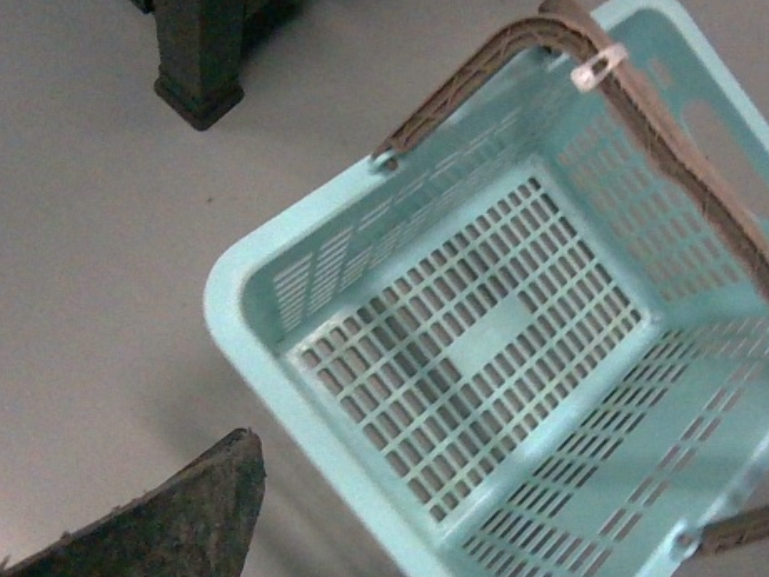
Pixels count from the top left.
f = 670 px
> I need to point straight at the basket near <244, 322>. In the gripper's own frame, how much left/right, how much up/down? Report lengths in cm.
left by 11.4 cm; down by 9.1 cm
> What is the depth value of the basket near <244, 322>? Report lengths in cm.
around 31.2 cm
